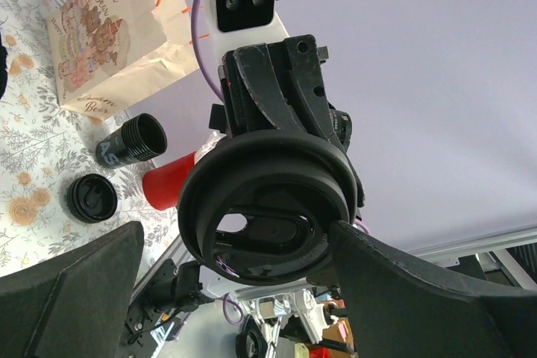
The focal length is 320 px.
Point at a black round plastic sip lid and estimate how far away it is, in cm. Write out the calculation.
Position in the image: (92, 197)
Opposite edges: (70, 210), (113, 188)
Span in pixels = sqrt((113 - 70)^2 + (210 - 188)^2) = 48 px
True span: about 8.3 cm
Depth = focal length * true span / span in pixels = 320 * 8.3 / 48 = 55.3 cm
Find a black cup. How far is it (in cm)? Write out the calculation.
Position in the image: (134, 145)
Opposite edges: (97, 161), (162, 128)
Span in pixels = sqrt((162 - 97)^2 + (161 - 128)^2) = 73 px
True span: about 15.1 cm
Depth = focal length * true span / span in pixels = 320 * 15.1 / 73 = 66.2 cm
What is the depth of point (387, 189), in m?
0.802
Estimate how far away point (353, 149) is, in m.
0.782
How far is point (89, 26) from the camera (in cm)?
61.4
